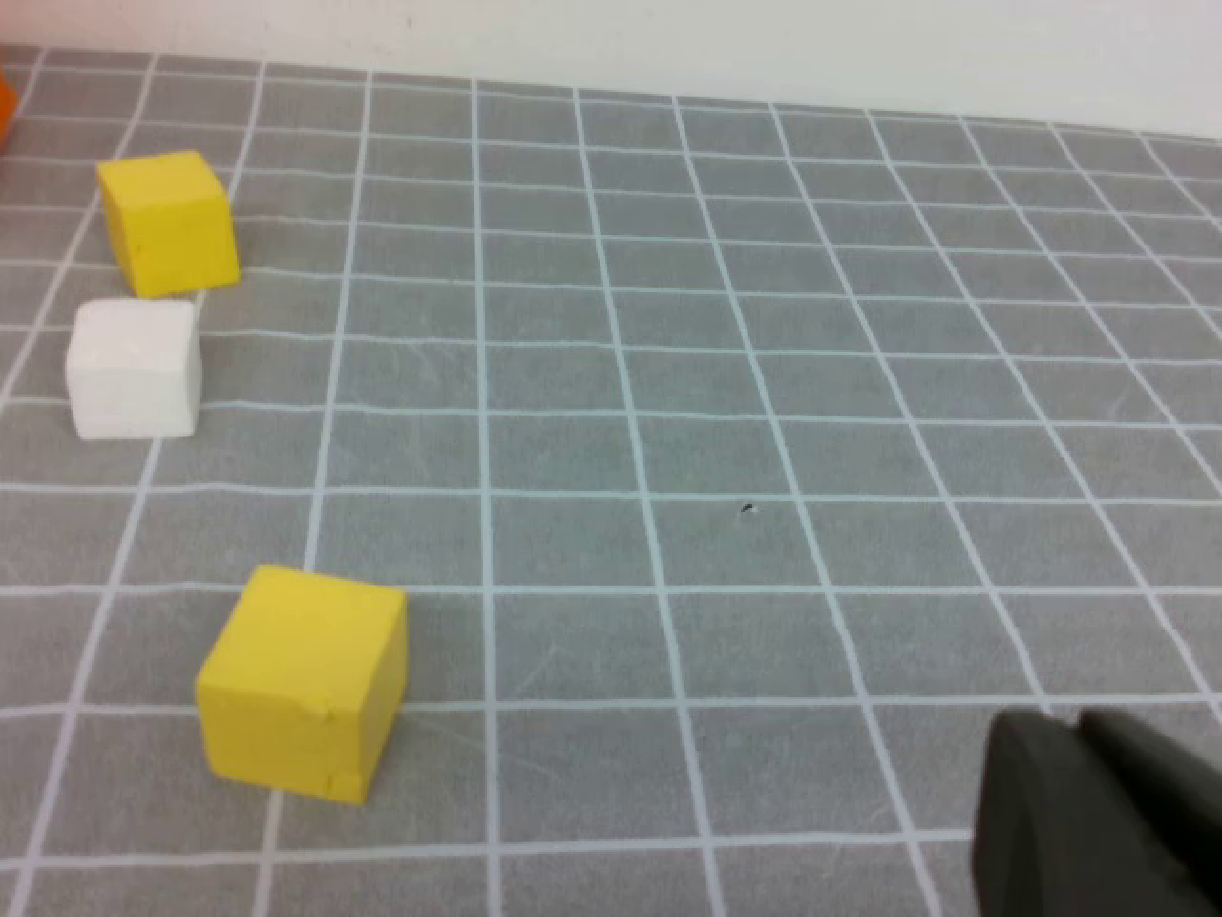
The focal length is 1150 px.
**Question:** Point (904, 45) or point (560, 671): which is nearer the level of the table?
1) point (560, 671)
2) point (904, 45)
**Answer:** 1) point (560, 671)

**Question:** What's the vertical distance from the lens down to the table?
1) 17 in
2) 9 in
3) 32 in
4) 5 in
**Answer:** 2) 9 in

